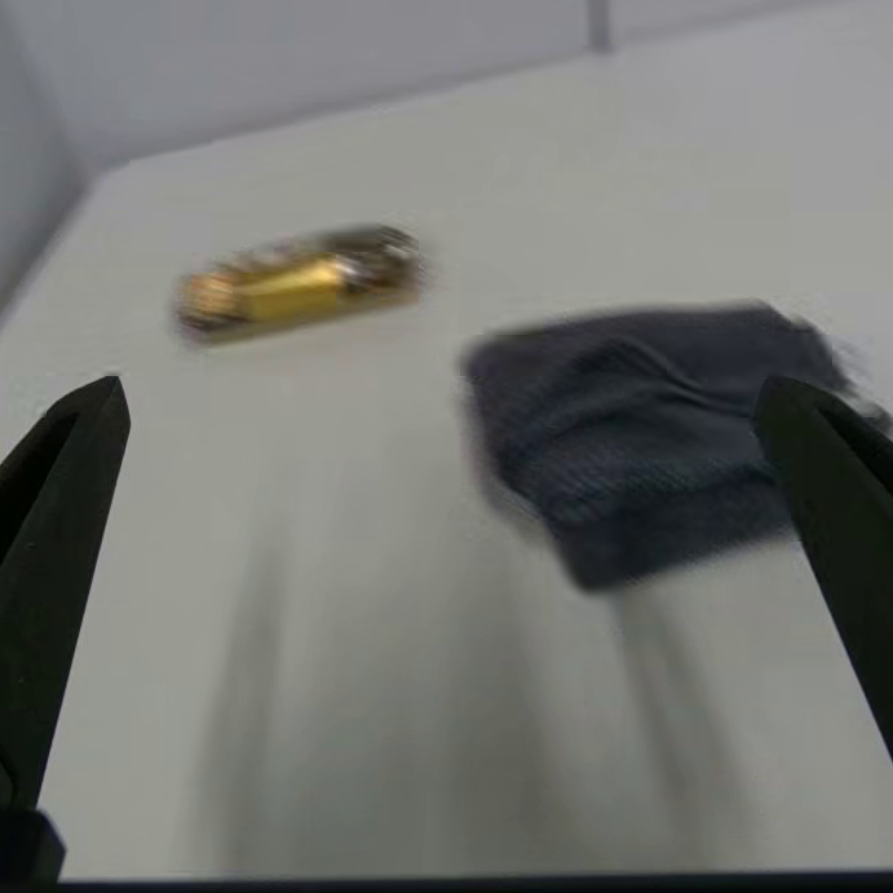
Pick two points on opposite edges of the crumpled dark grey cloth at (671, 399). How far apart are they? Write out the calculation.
Physical size: about 7.7 cm
Opposite edges: (644, 308), (719, 554)
Size in the image = sqrt((719 - 644)^2 + (554 - 308)^2) = 257 px
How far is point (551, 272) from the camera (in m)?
0.375
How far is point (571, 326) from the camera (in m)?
0.259
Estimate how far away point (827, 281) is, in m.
0.322
